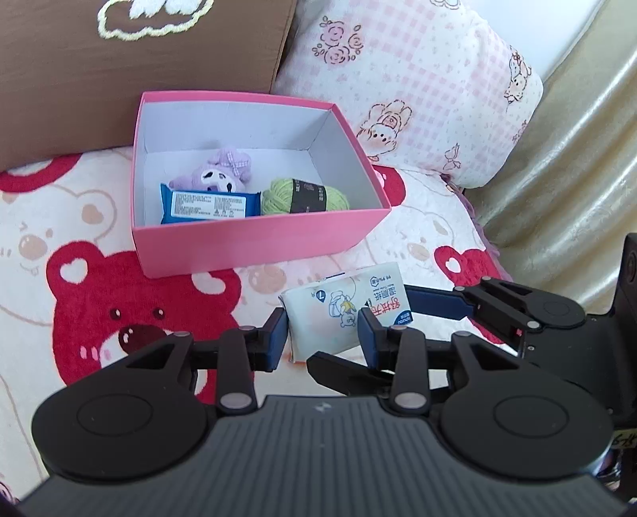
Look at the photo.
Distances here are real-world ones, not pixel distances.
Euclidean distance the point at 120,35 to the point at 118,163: 18.6 cm
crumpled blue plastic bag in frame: no
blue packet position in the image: 209,205
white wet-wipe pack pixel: 342,306
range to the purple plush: 35.9 cm
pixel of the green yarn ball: 307,197
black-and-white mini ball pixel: not in the image
